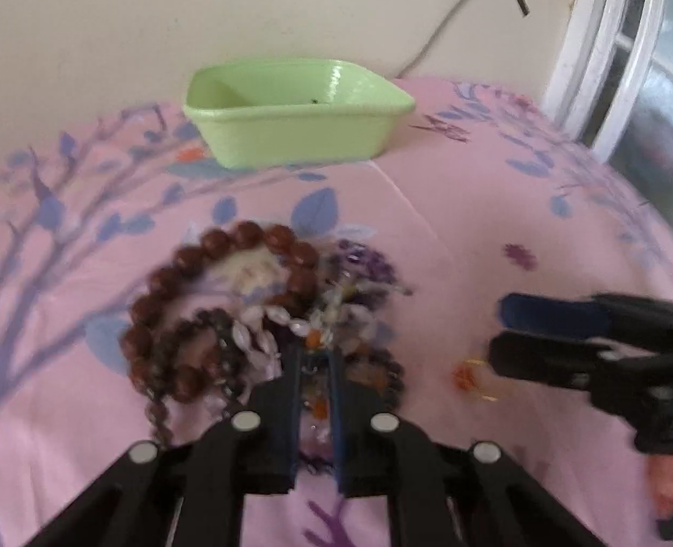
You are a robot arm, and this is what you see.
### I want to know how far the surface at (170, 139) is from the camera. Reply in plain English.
The image puts the surface at (170, 139) at a depth of 25.7 centimeters.

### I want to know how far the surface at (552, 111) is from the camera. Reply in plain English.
The image puts the surface at (552, 111) at a depth of 53.0 centimeters.

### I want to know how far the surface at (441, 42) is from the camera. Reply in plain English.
The image puts the surface at (441, 42) at a depth of 37.4 centimeters.

